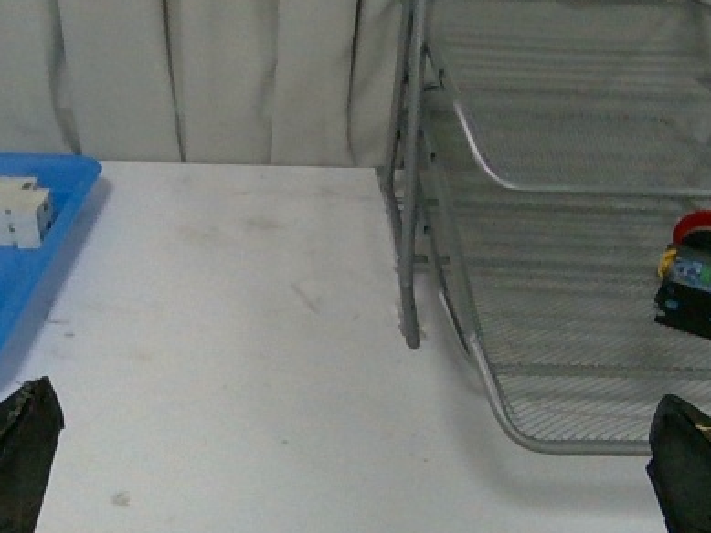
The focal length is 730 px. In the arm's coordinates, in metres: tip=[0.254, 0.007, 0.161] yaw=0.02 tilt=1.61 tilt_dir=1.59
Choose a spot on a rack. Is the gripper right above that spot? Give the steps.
Rack: at (419, 115)
Spot straight below the gripper: below the image
Gap right in the image: about 0.093 m
Gap up in the image: about 0.412 m
Image right, in the arm's axes = (cos(yaw), sin(yaw)) = (cos(0.02), sin(0.02)) = (1.000, 0.020)
Image up, in the arm's axes = (-sin(yaw), cos(yaw)) = (-0.020, 1.000)
Move = gap right * image right + gap up * image up = 0.093 * (1.000, 0.020) + 0.412 * (-0.020, 1.000) = (0.085, 0.414) m
New position = tip + move = (0.254, 0.007) + (0.085, 0.414) = (0.339, 0.421) m
Distance to move = sqrt(0.085^2 + 0.414^2) = 0.423 m
Lined up (within 0.02 m)? 0.423 >= 0.02, so no
